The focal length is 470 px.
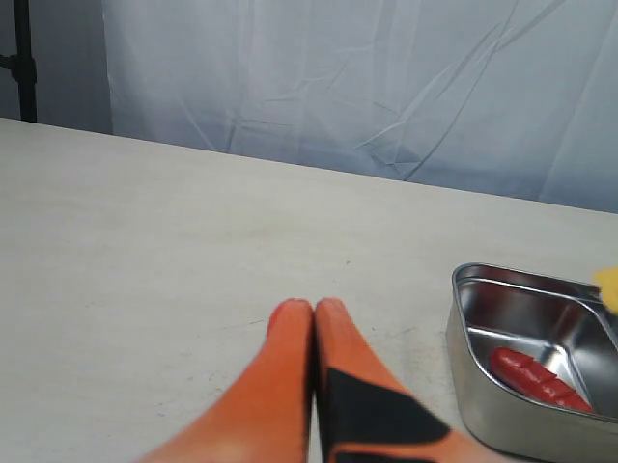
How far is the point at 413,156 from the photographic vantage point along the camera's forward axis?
2.484ft

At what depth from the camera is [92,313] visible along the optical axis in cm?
37.5

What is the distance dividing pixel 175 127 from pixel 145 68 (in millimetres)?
97

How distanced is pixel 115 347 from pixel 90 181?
0.865 ft

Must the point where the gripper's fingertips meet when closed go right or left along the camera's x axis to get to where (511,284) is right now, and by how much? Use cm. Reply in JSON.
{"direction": "right", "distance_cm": 17.8}

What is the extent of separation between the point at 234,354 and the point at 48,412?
0.407 feet

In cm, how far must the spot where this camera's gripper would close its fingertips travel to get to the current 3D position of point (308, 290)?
32.7

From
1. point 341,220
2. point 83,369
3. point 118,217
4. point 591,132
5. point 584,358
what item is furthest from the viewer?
point 591,132

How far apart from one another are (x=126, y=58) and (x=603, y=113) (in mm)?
711

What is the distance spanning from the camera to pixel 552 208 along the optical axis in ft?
2.33

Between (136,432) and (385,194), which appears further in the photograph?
(385,194)

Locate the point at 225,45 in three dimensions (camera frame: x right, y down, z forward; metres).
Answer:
(-0.118, -0.237, 0.689)

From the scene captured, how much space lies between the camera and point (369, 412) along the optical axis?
7.0cm

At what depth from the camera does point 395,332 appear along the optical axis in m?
0.41

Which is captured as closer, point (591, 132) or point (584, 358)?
point (584, 358)

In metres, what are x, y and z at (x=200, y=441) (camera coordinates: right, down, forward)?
(-0.014, 0.030, 0.062)

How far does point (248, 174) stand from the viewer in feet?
2.10

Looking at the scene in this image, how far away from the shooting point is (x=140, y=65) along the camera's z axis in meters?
0.71

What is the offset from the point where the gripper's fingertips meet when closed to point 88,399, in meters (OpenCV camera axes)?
(-0.143, 0.091, 0.191)

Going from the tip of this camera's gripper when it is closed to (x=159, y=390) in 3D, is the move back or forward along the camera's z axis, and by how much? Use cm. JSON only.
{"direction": "forward", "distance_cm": 20.6}

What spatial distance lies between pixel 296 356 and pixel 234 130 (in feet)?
2.26

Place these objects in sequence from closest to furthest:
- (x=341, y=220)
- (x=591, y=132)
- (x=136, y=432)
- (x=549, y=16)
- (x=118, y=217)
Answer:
(x=136, y=432)
(x=118, y=217)
(x=341, y=220)
(x=549, y=16)
(x=591, y=132)

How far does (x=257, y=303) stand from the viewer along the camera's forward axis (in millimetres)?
417

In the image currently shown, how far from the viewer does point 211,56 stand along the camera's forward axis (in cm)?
69.8

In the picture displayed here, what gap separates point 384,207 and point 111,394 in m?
0.40

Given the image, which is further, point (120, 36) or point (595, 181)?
point (595, 181)

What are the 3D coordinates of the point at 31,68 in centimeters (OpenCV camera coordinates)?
(-46.2, -23.8, 80.4)
